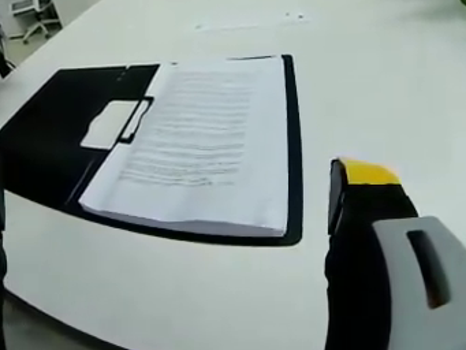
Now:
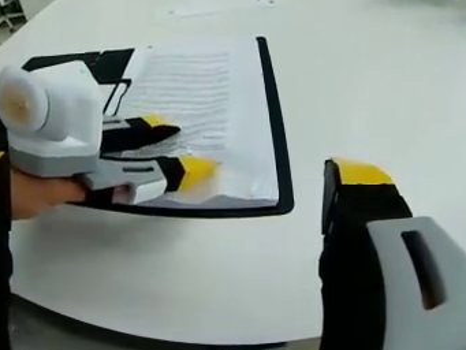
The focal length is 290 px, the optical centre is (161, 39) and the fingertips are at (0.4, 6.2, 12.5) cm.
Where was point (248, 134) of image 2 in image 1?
[264, 159]
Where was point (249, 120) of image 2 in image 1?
[267, 145]
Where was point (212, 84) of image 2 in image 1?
[233, 104]
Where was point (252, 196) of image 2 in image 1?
[262, 224]
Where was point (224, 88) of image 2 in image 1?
[245, 109]
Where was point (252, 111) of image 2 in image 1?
[270, 135]
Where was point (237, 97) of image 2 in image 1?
[257, 119]
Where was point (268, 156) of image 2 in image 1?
[282, 183]
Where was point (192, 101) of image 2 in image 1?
[211, 122]
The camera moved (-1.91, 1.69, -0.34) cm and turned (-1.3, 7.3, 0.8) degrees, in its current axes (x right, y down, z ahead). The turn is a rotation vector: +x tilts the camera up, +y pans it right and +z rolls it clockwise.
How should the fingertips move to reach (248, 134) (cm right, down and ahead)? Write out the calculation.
Same point in image 1: (264, 159)
Lens distortion: too large to triangulate
Estimated depth ≈ 28.7 cm
Right of the camera ≈ 9.2 cm
Down from the camera ≈ 10.2 cm
From the fingertips = (right, down, depth) − fingertips = (9.2, 10.2, 28.7) − (0.4, 6.2, 12.5) = (8.8, 4.0, 16.2) cm
Would the fingertips close on that exact spot? no
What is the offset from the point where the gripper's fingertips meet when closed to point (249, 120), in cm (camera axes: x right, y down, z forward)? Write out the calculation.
Same point in image 1: (267, 145)
Lens distortion: too large to triangulate
Estimated depth ≈ 30.6 cm
Right of the camera ≈ 9.9 cm
Down from the camera ≈ 9.2 cm
From the fingertips = (right, down, depth) − fingertips = (9.9, 9.2, 30.6) − (0.4, 6.2, 12.5) = (9.5, 3.0, 18.1) cm
Would the fingertips close on that exact spot? no
